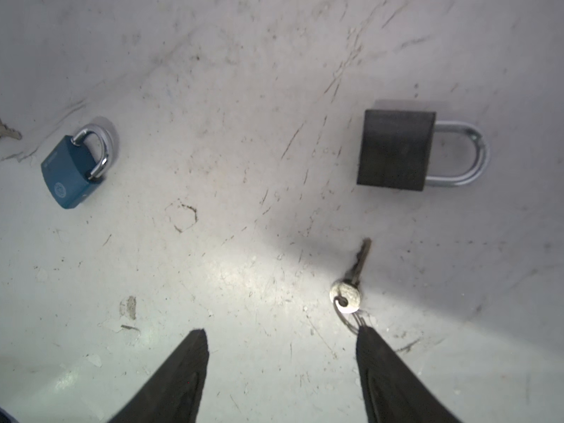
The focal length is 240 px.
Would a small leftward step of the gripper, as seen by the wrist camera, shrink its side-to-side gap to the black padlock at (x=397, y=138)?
no
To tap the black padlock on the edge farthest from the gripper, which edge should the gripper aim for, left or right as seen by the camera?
right
